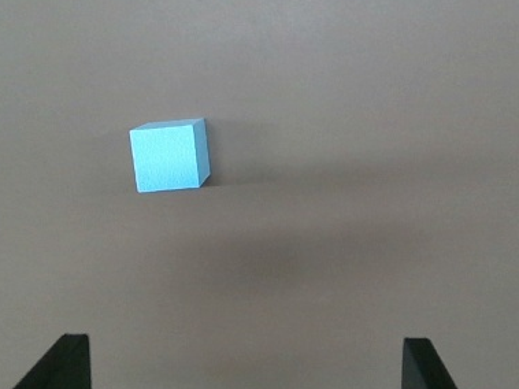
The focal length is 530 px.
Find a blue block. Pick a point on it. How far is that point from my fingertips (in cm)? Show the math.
Where the fingertips would meet: at (248, 347), depth ≈ 16.4 cm
Blue block: at (170, 156), depth ≈ 49.6 cm
Ahead = object depth − fingertip depth = 49.6 − 16.4 = 33.2 cm
Right of the fingertips ≈ -9.4 cm
Down from the fingertips ≈ -5.3 cm
Straight-line distance = √(ahead² + right² + down²) = √(33.2² + (-9.4)² + (-5.3)²) = 34.9 cm
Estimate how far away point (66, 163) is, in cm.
55.5
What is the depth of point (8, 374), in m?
0.603
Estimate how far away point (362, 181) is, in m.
0.549
